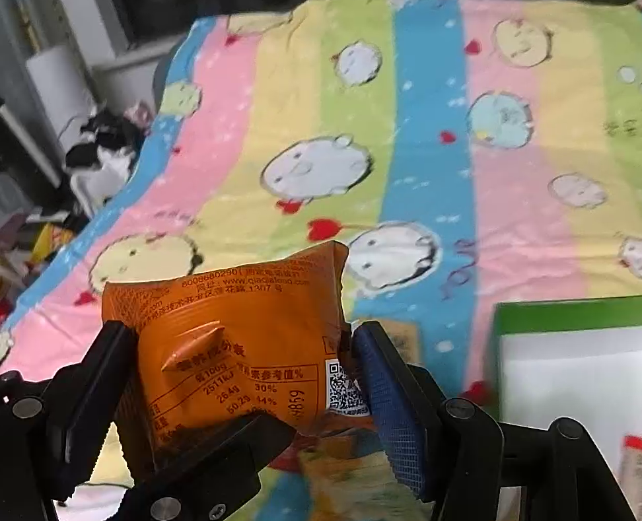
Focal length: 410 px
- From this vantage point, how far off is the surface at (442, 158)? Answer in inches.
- About 21.7 inches.
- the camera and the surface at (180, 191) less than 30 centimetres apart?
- No.
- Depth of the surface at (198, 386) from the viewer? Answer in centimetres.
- About 9.3 centimetres.
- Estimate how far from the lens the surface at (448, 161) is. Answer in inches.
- About 21.3 inches.
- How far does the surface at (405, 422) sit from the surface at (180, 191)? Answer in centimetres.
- About 57.1 centimetres.
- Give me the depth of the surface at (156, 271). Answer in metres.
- About 0.457 metres.
